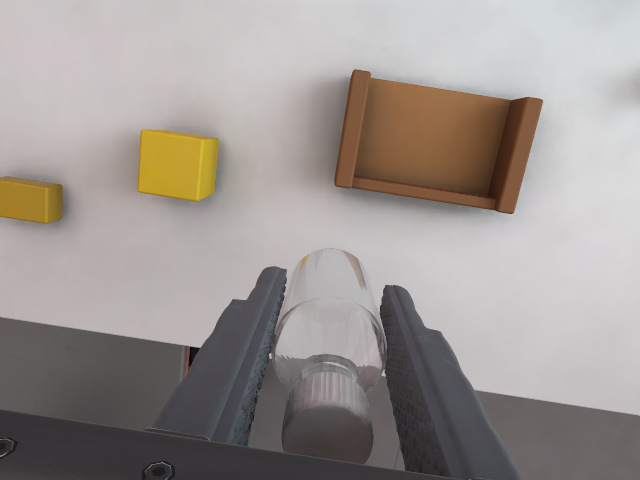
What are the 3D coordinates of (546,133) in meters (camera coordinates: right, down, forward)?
(0.164, -0.077, 0.317)

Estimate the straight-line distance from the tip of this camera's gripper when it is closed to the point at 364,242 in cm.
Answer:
14.0

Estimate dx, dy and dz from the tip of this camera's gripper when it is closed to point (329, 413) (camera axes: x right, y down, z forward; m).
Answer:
(-0.003, 0.019, -0.087)

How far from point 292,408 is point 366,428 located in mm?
21

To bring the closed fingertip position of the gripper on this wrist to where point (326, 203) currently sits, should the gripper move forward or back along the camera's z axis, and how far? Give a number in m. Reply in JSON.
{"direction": "forward", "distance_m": 0.128}

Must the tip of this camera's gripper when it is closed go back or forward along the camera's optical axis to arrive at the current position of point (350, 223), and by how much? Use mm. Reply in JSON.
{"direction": "forward", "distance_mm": 131}

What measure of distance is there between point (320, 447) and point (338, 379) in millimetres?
19

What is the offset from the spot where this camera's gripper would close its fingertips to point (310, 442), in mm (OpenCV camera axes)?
(-8, 28, -85)

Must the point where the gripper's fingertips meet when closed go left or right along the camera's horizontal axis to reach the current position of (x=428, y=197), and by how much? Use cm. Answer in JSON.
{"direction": "right", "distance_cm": 6.9}

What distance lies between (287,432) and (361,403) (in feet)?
0.074

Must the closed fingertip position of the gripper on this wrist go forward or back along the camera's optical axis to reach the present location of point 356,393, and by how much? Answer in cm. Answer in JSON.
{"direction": "back", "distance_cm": 7.8}

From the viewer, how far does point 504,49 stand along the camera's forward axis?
12.01 inches

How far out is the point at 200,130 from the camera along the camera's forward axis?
32.4 centimetres

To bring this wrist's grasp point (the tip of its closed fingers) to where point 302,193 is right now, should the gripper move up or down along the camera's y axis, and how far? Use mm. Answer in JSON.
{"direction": "up", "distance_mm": 64}

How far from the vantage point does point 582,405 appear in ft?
1.206

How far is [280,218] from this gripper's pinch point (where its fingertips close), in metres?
0.144

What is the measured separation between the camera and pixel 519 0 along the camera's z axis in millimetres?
298

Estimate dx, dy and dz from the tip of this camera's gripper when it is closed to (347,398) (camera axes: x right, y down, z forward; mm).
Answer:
(2, 16, -84)

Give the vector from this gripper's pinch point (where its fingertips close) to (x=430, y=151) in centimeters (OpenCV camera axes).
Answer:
(7.4, -9.2, 10.9)

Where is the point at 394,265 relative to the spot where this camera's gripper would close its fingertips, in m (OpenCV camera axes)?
(0.053, -0.008, 0.138)
